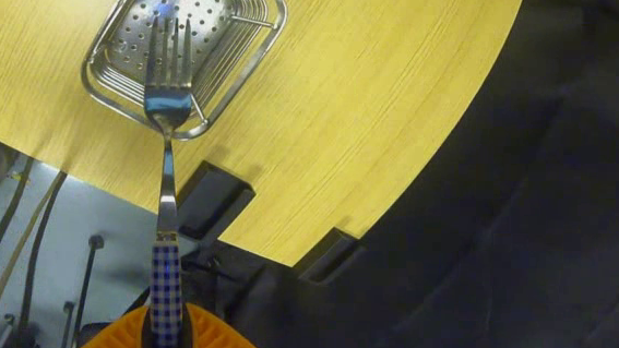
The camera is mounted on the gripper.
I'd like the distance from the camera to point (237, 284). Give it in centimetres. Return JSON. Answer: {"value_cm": 146.8}
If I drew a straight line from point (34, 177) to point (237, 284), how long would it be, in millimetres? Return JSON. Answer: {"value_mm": 974}
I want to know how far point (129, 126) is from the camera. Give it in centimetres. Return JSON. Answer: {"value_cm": 26.3}
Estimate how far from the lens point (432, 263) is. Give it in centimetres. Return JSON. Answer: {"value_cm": 62.8}
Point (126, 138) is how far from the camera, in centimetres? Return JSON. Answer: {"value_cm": 26.8}
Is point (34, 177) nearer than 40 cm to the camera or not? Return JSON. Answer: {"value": false}
